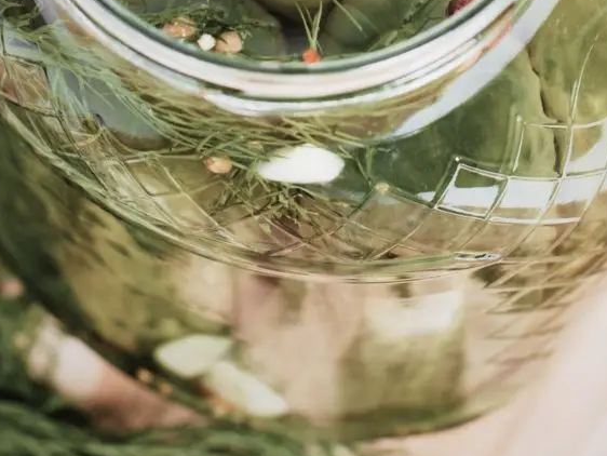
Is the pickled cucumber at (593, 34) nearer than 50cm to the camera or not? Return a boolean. true
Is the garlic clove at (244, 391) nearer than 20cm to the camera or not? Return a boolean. false
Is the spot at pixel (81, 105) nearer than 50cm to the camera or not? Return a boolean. true
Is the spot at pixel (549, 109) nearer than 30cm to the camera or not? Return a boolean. true
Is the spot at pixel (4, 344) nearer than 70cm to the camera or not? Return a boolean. true
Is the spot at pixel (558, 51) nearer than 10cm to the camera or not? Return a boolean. false
